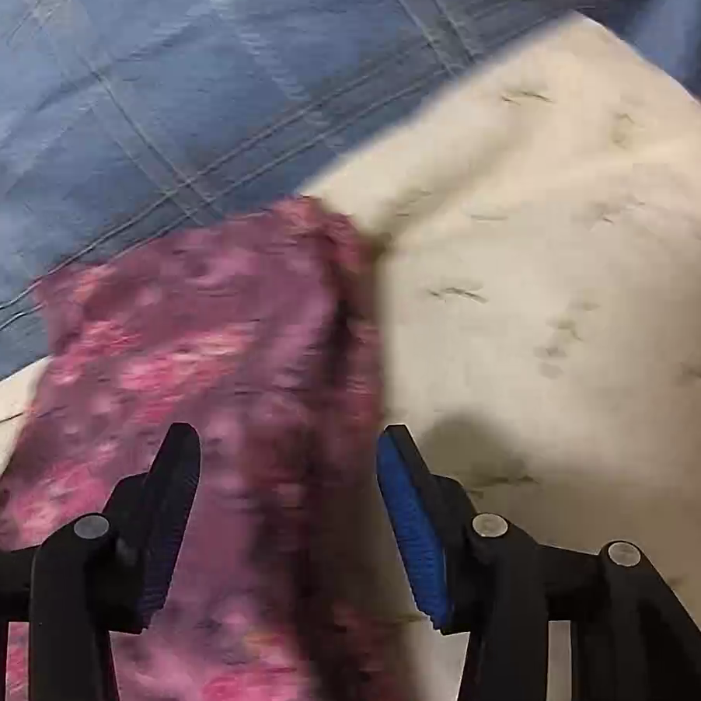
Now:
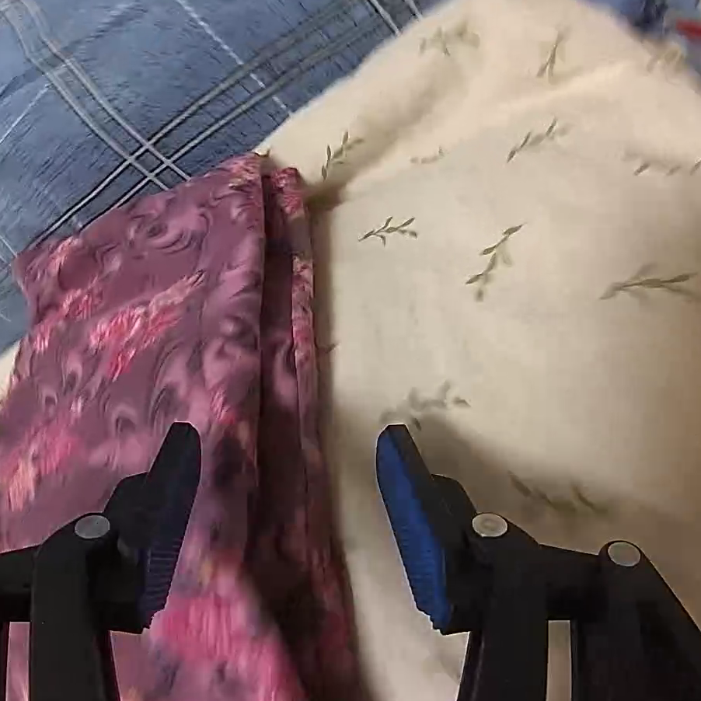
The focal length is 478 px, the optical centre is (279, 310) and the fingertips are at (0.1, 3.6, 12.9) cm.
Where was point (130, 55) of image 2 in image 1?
[180, 80]
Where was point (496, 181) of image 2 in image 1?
[557, 245]
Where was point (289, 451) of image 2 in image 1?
[344, 511]
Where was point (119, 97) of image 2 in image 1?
[165, 123]
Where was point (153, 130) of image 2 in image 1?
[201, 161]
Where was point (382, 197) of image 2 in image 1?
[442, 253]
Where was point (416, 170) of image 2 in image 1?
[477, 228]
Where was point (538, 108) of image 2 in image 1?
[600, 173]
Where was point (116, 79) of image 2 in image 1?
[162, 104]
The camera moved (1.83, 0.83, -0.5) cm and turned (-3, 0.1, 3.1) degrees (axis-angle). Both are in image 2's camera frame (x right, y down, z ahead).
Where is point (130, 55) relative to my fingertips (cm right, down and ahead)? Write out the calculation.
Same point in image 1: (180, 80)
Lens distortion: too large to triangulate
Estimated depth ≈ 18.2 cm
Right of the camera ≈ -6.6 cm
Down from the camera ≈ -11.2 cm
Offset = (right, down, depth) − fingertips = (-6.6, -11.2, 18.2) − (0.1, 3.6, 12.9) = (-6.7, -14.8, 5.3) cm
Between the fingers? no
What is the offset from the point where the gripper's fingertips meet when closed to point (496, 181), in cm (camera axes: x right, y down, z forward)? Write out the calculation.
Same point in image 1: (557, 245)
Lens distortion: too large to triangulate
Estimated depth ≈ 13.0 cm
Right of the camera ≈ 6.6 cm
Down from the camera ≈ -3.9 cm
Offset = (right, down, depth) − fingertips = (6.6, -3.9, 13.0) − (0.1, 3.6, 12.9) = (6.5, -7.5, 0.1) cm
Between the fingers? no
